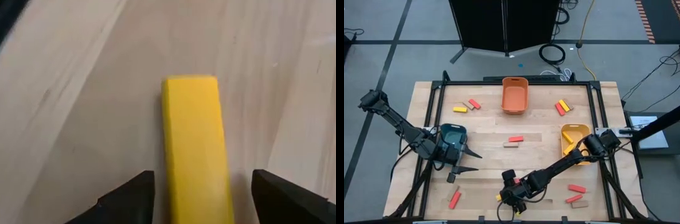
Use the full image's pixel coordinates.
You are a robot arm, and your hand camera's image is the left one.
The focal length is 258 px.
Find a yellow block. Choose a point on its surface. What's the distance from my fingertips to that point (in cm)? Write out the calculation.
Where the fingertips would meet: pixel (205, 178), depth ~ 10.9 cm
Yellow block: pixel (198, 173), depth ~ 10.0 cm
Forward = object depth - fingertip depth = 10.0 - 10.9 = -0.9 cm
Right of the fingertips ~ -0.4 cm
Down from the fingertips ~ -0.4 cm
Distance = sqrt(forward**2 + right**2 + down**2) = sqrt((-0.9)**2 + (-0.4)**2 + (-0.4)**2) = 1.1 cm
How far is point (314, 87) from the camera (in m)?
0.129
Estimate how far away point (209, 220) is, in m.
0.096
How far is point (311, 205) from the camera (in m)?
0.072
